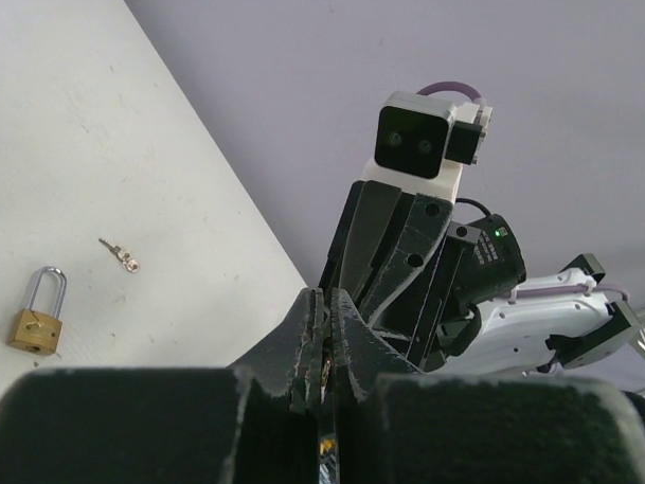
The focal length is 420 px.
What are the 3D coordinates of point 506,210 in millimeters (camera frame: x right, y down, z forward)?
(329, -57, 736)

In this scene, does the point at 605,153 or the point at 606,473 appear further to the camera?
the point at 605,153

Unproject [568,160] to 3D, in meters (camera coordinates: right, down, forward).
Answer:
(0.416, -0.138, 0.693)

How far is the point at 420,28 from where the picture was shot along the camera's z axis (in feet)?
2.208

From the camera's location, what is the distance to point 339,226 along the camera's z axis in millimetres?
246

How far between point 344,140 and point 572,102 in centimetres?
37.7

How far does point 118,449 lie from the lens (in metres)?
0.031

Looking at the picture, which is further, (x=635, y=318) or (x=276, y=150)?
(x=276, y=150)

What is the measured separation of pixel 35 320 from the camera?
0.302 meters

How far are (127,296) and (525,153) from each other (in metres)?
0.647

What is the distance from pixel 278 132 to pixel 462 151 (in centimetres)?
56.1

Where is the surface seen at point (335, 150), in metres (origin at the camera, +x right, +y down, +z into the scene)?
(0.023, -0.165, 0.755)

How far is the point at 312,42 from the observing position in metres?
0.706

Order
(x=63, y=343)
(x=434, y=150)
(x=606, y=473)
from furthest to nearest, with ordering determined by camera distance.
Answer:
(x=63, y=343) → (x=434, y=150) → (x=606, y=473)

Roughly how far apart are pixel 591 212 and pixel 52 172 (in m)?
0.795

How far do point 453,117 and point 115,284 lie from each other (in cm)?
33.6

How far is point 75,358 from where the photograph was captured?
32.8 centimetres

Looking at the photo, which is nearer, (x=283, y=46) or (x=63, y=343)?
(x=63, y=343)

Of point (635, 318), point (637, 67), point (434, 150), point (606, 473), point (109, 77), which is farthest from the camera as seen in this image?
point (637, 67)

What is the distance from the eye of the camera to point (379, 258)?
8.23 inches

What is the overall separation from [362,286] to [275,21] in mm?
653

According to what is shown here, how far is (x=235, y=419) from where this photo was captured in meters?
0.032

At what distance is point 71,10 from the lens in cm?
54.9
